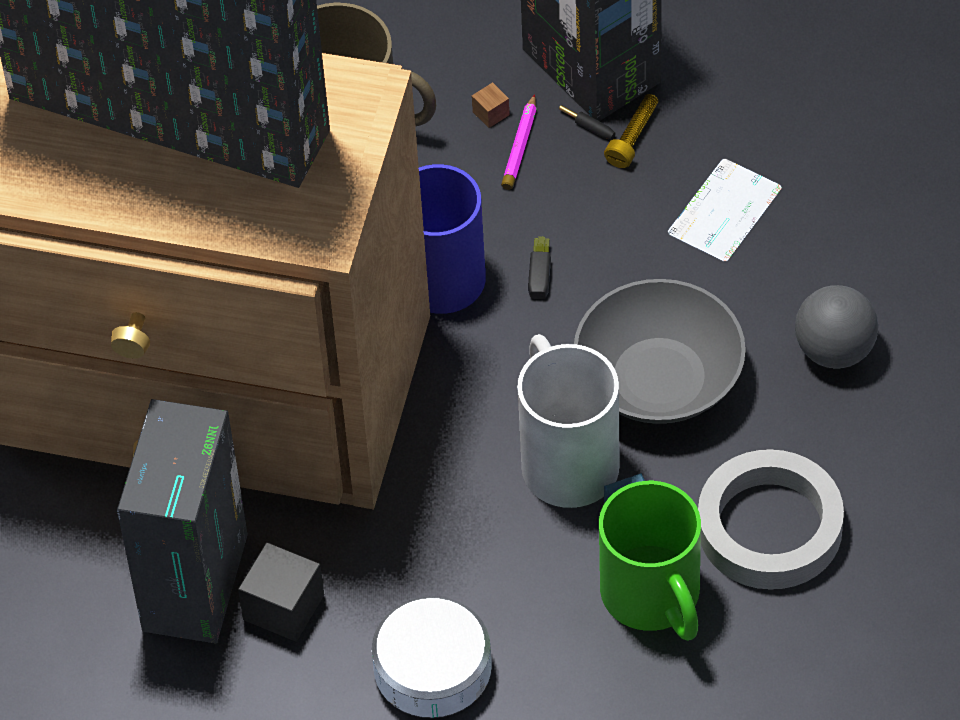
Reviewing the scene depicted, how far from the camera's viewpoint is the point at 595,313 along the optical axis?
296.5cm

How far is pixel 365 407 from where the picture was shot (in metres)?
2.812

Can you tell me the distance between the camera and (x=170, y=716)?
281.9 cm

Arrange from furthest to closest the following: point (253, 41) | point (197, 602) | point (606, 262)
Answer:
point (606, 262) > point (197, 602) > point (253, 41)

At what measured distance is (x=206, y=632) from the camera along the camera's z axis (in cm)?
284.1

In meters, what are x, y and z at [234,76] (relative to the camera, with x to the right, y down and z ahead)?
(-0.165, -0.190, 2.633)

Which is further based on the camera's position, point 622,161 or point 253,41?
point 622,161

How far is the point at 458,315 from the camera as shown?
301.1cm

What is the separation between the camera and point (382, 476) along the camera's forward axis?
2926 mm

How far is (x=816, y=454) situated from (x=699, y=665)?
202 millimetres

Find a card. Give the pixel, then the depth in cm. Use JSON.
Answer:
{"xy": [724, 210], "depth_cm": 305.8}

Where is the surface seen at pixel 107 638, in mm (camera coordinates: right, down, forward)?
(-271, 203, 2858)

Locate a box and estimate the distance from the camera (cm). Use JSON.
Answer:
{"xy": [183, 520], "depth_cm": 271.8}

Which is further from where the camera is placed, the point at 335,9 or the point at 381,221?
the point at 335,9

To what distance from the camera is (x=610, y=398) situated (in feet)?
9.444

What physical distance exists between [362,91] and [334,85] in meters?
0.021

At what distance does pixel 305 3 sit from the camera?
8.542 ft

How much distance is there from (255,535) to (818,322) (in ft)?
1.469

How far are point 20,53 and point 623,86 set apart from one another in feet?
1.901
